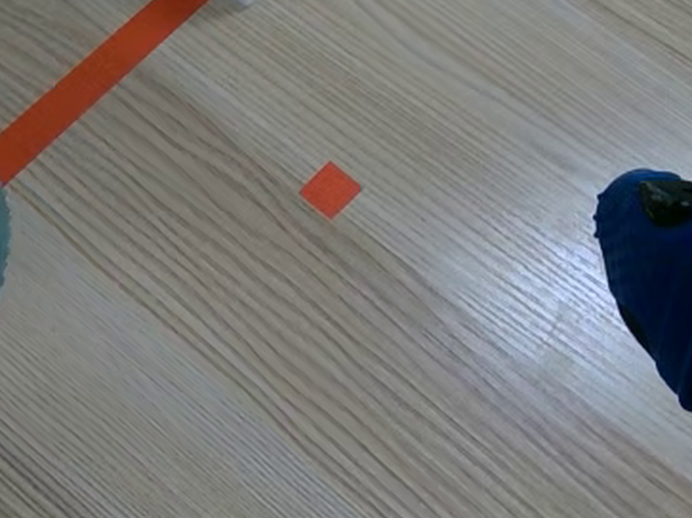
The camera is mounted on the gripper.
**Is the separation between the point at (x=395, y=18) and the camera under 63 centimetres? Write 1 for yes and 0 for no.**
1

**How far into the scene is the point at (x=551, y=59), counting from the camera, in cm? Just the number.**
34

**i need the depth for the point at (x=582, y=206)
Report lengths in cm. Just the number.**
32

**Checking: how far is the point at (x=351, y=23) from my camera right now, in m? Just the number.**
0.34

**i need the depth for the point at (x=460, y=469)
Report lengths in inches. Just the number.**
11

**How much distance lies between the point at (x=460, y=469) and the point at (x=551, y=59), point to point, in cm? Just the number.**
19

